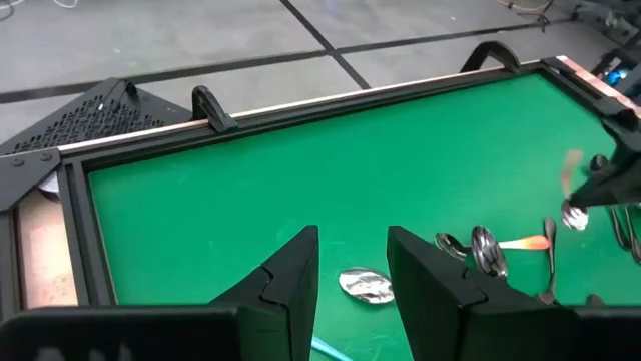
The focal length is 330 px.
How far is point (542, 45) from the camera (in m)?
2.970
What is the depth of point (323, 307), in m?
0.288
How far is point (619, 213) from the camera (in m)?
0.463
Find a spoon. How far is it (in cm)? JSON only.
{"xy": [488, 255], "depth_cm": 33.8}
